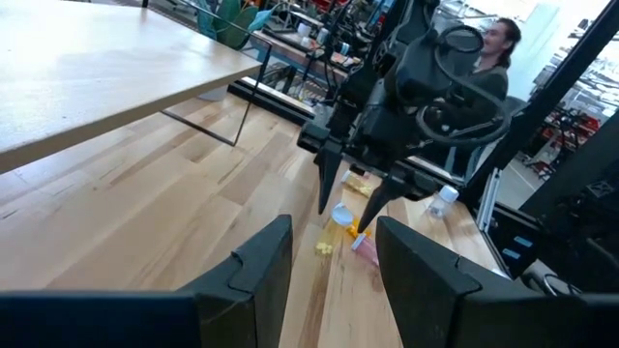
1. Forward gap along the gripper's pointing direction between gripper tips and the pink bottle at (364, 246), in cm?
27.8
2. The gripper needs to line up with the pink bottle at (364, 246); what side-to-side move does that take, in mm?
right: 62
